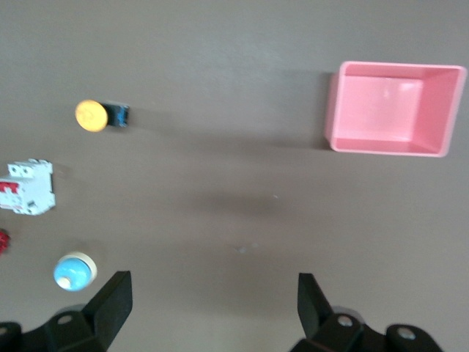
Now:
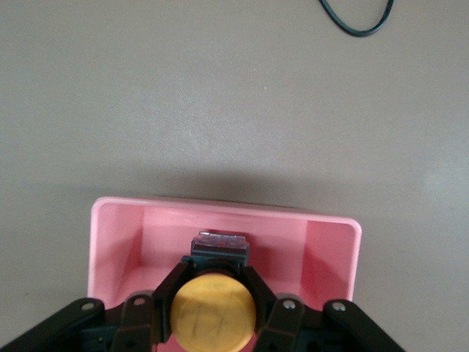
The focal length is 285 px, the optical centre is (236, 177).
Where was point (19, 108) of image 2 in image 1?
[265, 26]
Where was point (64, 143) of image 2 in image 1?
[288, 44]
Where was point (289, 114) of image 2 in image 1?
[416, 18]
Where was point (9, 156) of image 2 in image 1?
[259, 53]
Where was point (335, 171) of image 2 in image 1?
[441, 51]
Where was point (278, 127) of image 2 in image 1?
[408, 26]
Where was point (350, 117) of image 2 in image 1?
[454, 16]
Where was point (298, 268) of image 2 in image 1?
[413, 110]
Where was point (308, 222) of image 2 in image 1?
[422, 82]
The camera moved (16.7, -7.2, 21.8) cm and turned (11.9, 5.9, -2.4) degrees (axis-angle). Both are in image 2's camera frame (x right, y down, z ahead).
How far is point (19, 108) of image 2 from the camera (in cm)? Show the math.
In image 1: (265, 26)
Lens distortion: small
With the camera's turn undone = (265, 26) rotated by (-11.9, -5.9, 2.4) degrees = (239, 96)
Parallax in x = 239 - 19 = 220 px
Pixels from centre = 239 - 236 = 3 px
Depth = (focal length × move right - pixels from centre × move ahead) / parallax = (285 × 16.7 - 3 × 21.8) / 220 = (4759.5 - 65.4) / 220 = 4694.1 / 220 = 21.3 cm
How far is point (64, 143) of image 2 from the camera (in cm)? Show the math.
In image 1: (288, 44)
Lens distortion: small
With the camera's turn undone = (288, 44) rotated by (-11.9, -5.9, 2.4) degrees = (259, 113)
Parallax in x = 259 - 64 = 195 px
Pixels from centre = 259 - 236 = 23 px
Depth = (focal length × move right - pixels from centre × move ahead) / parallax = (285 × 16.7 - 23 × 21.8) / 195 = (4759.5 - 501.4) / 195 = 4258.1 / 195 = 21.8 cm
